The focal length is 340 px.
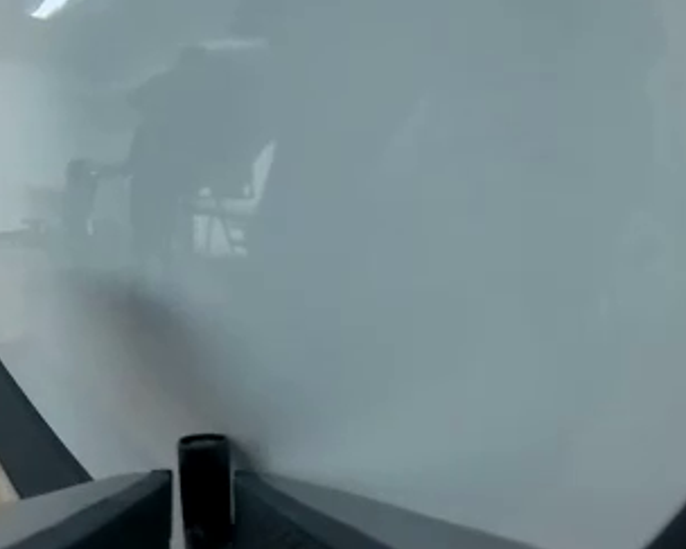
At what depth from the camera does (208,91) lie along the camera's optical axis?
89 mm

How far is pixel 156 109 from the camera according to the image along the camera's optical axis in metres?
0.098

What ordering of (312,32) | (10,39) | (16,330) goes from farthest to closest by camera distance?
1. (16,330)
2. (10,39)
3. (312,32)

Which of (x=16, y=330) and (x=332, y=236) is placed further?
(x=16, y=330)

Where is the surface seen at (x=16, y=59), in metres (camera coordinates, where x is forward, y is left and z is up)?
(0.131, 0.187, 0.149)

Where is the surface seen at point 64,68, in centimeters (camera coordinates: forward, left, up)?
(11.4, 12.2, 10.6)

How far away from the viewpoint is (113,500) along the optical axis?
0.202 ft

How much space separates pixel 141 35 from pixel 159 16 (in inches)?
0.42

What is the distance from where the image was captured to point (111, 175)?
0.110 meters

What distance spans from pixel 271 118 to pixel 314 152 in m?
0.015

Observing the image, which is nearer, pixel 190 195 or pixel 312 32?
pixel 312 32

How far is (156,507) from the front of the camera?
76mm

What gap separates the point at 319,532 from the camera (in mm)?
66

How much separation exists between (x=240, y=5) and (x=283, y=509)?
0.136 metres

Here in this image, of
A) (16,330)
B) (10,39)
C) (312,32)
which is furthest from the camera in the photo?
(16,330)

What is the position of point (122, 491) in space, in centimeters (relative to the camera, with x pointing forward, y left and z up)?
(6.8, 5.5, -6.0)

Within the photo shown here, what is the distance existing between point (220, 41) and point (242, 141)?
1.27 inches

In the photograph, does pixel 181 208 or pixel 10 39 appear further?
pixel 10 39

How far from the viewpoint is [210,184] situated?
92mm

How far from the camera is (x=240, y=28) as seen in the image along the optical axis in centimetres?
8.2

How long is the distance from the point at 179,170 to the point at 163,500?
0.343 feet

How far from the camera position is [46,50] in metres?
0.117
